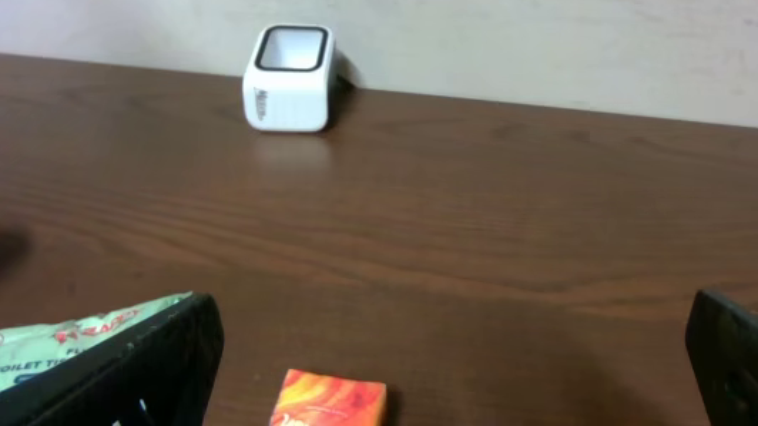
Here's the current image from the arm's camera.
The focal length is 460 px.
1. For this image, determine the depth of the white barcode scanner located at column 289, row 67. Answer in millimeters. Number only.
487
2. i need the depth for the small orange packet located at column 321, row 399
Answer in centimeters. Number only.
21.6
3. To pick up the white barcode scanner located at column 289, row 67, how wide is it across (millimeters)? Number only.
88
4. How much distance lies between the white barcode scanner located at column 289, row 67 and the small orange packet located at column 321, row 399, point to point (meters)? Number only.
0.362
